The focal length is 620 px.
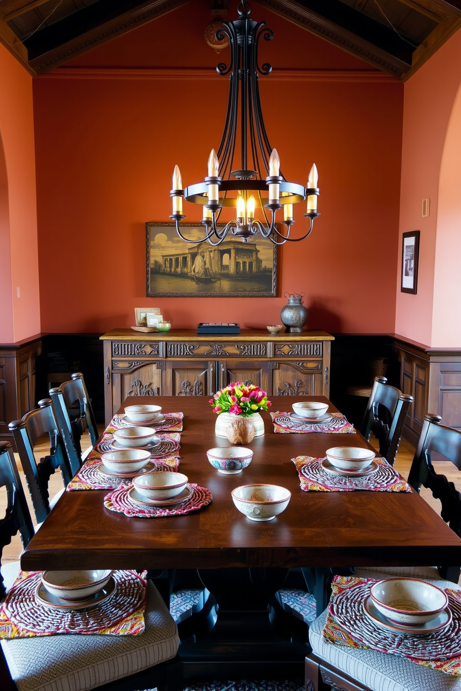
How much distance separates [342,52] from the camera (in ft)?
18.7

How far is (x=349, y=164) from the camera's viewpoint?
582 cm

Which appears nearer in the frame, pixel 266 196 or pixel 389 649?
pixel 389 649

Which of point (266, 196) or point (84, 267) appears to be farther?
point (84, 267)

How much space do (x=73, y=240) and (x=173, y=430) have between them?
11.5 ft

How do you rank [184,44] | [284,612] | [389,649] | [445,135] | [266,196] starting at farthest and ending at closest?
[184,44]
[445,135]
[266,196]
[284,612]
[389,649]

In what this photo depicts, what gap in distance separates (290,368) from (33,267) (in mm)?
2535

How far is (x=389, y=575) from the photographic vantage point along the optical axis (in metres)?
2.17

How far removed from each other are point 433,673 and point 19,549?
248cm

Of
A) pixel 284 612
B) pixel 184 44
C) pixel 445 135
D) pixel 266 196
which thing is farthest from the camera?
pixel 184 44

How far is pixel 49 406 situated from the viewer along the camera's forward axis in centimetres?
269

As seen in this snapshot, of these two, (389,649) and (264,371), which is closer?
(389,649)

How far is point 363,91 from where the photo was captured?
227 inches

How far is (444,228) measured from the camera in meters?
4.89

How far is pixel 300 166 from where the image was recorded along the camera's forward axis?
19.0 feet

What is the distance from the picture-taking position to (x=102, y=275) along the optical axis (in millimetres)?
5895

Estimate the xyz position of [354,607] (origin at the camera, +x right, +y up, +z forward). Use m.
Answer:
(0.35, -0.75, 1.76)

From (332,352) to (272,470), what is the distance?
3809mm

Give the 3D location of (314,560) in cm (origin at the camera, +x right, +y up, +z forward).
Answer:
(23, -58, 167)

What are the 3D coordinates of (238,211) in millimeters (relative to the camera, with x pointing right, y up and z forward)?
(35, 571, 2645)

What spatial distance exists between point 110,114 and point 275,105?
1539 millimetres

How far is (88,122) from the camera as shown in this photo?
573 centimetres

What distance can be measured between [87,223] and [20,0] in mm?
1908
